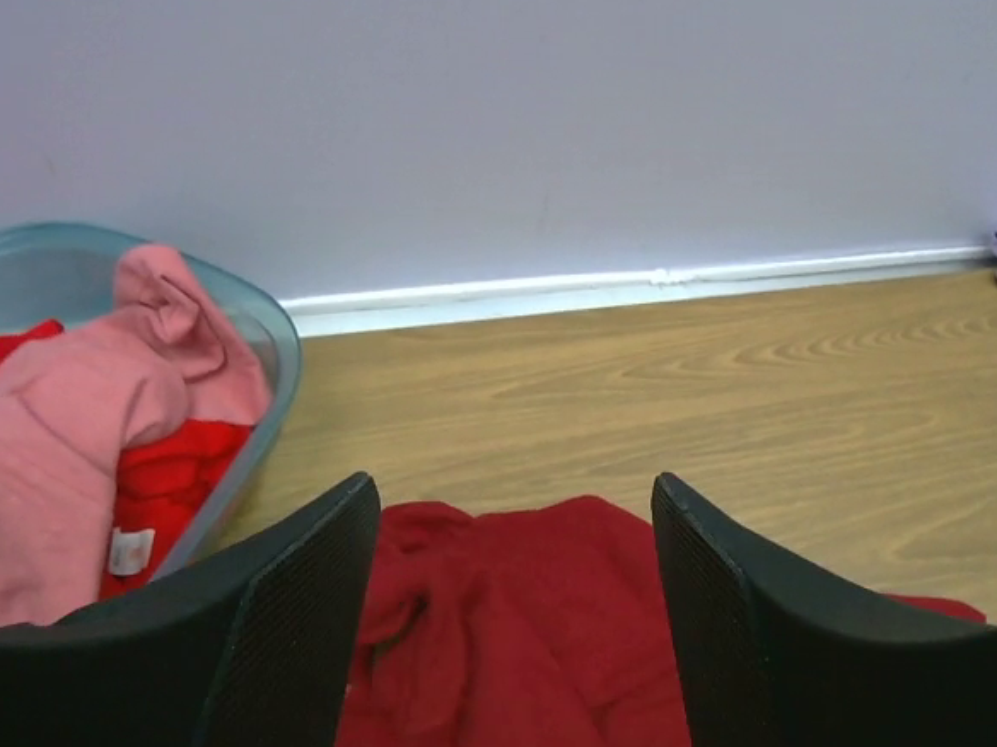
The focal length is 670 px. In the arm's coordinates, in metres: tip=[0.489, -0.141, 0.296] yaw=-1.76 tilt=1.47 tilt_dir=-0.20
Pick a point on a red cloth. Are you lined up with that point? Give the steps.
Red cloth: at (514, 683)
Going straight down, the gripper lands at: (483, 704)
Offset right in the picture ≈ 0.017 m
Offset up in the picture ≈ 0.012 m
Picture right, in the arm's axes = (cos(yaw), sin(yaw)) = (cos(-1.76), sin(-1.76)) = (-0.188, -0.982)
Picture up, in the arm's axes = (-sin(yaw), cos(yaw)) = (0.982, -0.188)
Move = offset right · picture right + offset up · picture up = 0.017 · (-0.188, -0.982) + 0.012 · (0.982, -0.188) = (0.009, -0.019) m
Goal = tip + move = (0.489, -0.141) + (0.009, -0.019) = (0.498, -0.160) m
Distance to move = √(0.009² + (-0.019)²) = 0.021 m
Lined up (within 0.02 m)? 0.021 ≥ 0.02, so no
